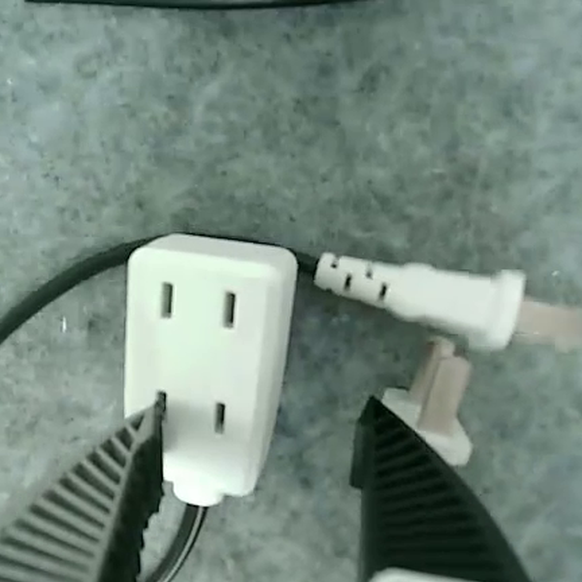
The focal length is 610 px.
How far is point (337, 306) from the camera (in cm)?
13.5
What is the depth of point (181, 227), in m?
0.133
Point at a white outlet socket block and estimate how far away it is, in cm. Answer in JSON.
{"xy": [209, 299], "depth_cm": 10.9}
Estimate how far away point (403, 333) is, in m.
0.136
